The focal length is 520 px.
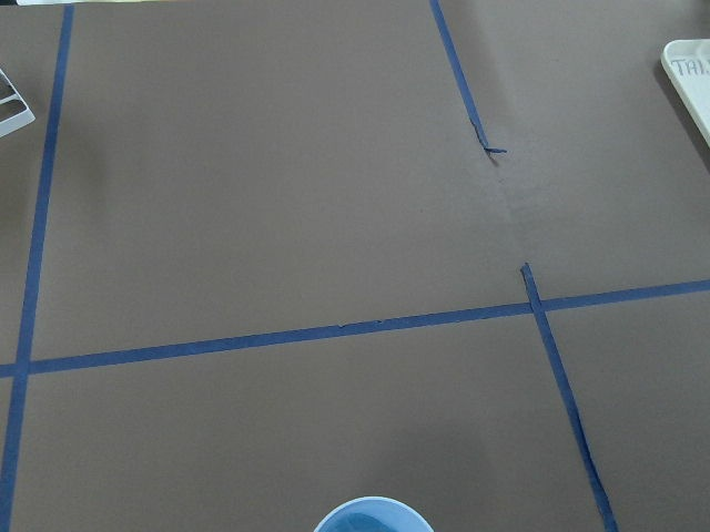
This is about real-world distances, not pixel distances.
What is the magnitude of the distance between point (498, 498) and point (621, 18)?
57.3 cm

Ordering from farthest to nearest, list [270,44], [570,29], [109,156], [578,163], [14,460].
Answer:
1. [570,29]
2. [270,44]
3. [578,163]
4. [109,156]
5. [14,460]

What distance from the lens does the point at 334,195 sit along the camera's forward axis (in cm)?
46.6

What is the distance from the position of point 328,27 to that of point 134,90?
216 millimetres

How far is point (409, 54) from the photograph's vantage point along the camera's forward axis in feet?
1.83

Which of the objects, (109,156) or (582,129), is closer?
(109,156)

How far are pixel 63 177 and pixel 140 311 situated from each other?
0.492ft

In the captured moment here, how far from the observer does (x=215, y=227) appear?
0.44m

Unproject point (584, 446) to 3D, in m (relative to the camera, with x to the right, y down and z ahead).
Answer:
(0.171, 0.133, 0.385)

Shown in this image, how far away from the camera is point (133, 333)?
0.39 meters

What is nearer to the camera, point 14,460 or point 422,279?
point 14,460

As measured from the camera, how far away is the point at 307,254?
437 mm

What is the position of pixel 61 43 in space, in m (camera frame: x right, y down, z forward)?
(-0.297, -0.228, 0.518)

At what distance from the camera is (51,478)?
0.34 metres

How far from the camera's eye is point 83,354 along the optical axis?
382 mm

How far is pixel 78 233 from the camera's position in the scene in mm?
426

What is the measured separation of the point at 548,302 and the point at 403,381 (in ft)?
0.48

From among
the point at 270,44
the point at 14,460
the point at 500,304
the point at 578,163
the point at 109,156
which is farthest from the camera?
the point at 270,44

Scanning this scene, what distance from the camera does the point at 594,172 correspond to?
506mm

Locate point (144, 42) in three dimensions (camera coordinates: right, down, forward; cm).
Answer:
(-21.7, -23.3, 52.9)

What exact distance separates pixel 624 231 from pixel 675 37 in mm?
306

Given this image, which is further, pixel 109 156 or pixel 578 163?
pixel 578 163

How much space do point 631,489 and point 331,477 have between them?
219 mm
